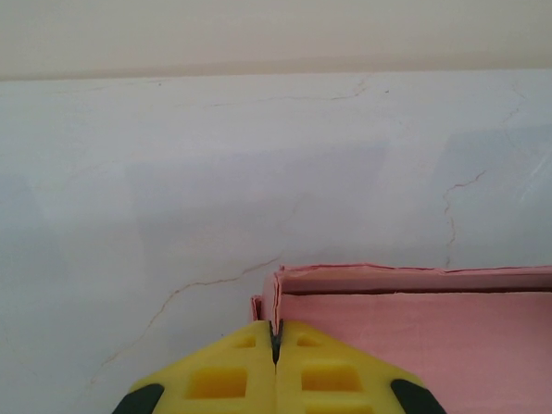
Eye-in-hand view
Question: what depth is point (166, 64) at
Answer: about 418mm

Question: what is distance of point (107, 118) to the camera
Answer: about 349mm

Question: Of the two, point (190, 245) and point (235, 328), which is closest to the camera?
Answer: point (235, 328)

Question: So how far is point (7, 318) from point (190, 245)?
Answer: about 109mm

Question: Tell which is farther away: point (502, 126) or point (7, 318).
Answer: point (502, 126)

Question: Point (86, 280) — depth?
Answer: about 221mm

Question: Give the 3D distance separating point (86, 280) and point (235, 328).
Answer: about 97mm

